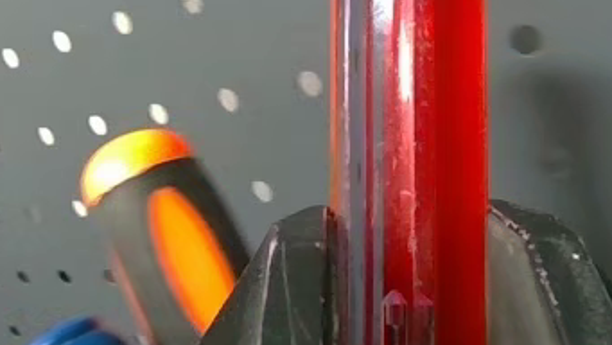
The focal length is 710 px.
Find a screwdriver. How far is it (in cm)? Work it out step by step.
Pixel: (178, 257)
Opposite edges: (118, 277), (232, 220)
Size in the image = √((232 - 118)² + (277 - 220)²) = 127 px
Actual size ≈ 2.3 cm
Depth = focal length · actual size / size in the image = 710 · 2.3 / 127 = 12.9 cm
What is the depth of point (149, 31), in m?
0.18
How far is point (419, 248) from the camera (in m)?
0.08
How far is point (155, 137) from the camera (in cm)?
13.5
